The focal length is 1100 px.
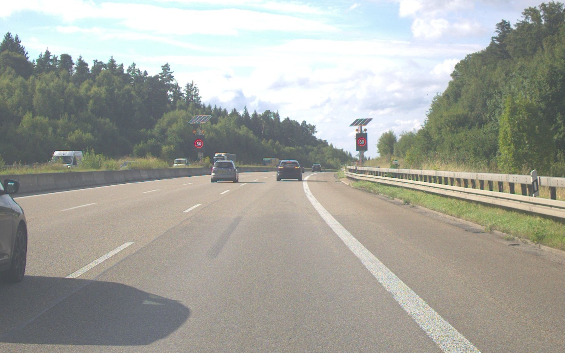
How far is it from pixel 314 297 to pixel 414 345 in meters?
3.11

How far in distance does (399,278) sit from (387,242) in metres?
5.94

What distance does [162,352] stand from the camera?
341 inches

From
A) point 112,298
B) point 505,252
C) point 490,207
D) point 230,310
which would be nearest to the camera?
point 230,310

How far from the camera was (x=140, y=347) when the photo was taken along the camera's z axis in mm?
8926

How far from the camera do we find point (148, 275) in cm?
1425

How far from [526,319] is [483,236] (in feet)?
38.4

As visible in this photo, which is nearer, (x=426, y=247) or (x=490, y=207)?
(x=426, y=247)

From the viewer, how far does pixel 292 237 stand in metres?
21.4

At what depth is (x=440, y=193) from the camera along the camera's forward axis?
130 ft

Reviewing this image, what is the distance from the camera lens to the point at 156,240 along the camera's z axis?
2028cm

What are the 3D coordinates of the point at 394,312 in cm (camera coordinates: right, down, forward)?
(110, 134, 1085)

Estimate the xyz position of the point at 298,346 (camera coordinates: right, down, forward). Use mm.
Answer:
(128, 1386, 8977)

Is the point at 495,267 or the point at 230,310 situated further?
the point at 495,267

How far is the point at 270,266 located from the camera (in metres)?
15.5

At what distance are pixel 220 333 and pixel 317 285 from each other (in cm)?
391

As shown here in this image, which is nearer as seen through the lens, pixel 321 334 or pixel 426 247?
pixel 321 334

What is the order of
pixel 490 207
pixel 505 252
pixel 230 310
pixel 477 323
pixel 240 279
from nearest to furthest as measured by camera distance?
pixel 477 323, pixel 230 310, pixel 240 279, pixel 505 252, pixel 490 207

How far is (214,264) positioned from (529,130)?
1992 inches

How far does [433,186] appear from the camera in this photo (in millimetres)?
40242

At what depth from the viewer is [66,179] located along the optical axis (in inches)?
2132

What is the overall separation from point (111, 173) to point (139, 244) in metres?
48.0

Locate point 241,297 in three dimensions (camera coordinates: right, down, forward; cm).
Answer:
(-45, 131, 1199)
